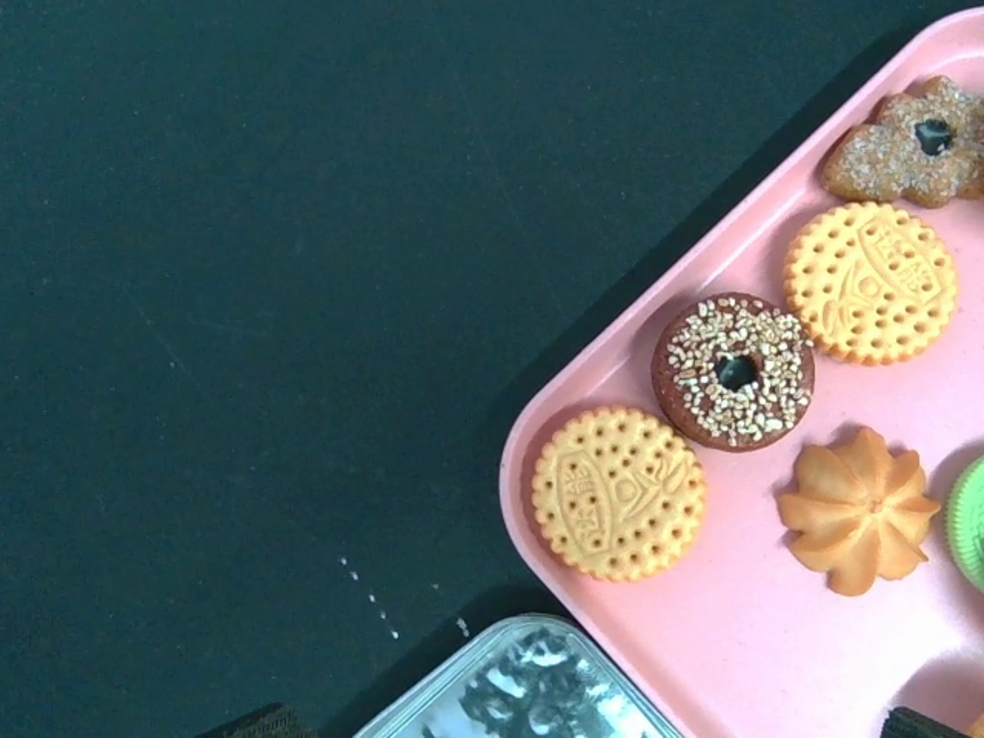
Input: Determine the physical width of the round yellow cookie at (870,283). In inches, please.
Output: approximately 1.9 in
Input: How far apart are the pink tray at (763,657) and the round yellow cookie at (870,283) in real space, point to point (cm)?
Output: approximately 10.8 cm
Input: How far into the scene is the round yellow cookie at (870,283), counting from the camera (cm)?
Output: approximately 18.6 cm
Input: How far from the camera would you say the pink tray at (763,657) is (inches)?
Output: approximately 7.3 in
